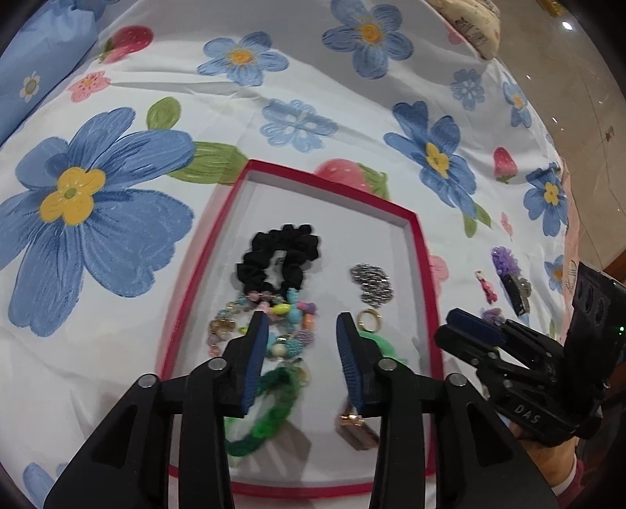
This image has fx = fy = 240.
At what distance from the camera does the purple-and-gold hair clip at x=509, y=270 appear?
Estimated at 33.8 cm.

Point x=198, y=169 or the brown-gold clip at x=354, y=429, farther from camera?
Farther: point x=198, y=169

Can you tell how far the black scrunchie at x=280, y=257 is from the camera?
Somewhere near 20.7 cm.

